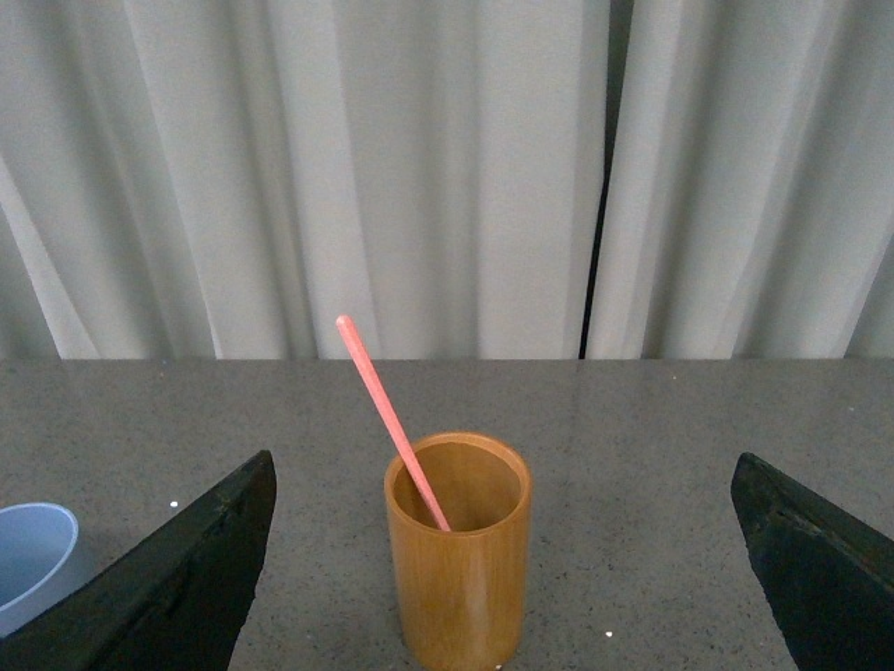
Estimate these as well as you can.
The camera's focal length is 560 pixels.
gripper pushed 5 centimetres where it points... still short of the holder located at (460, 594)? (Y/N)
Y

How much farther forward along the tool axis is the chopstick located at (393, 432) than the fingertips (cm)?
17.5 centimetres

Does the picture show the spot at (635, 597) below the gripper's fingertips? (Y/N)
Y

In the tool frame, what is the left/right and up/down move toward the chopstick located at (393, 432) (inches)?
left: 1.6 inches, then down: 5.3 inches

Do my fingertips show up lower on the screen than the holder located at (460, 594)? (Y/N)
N

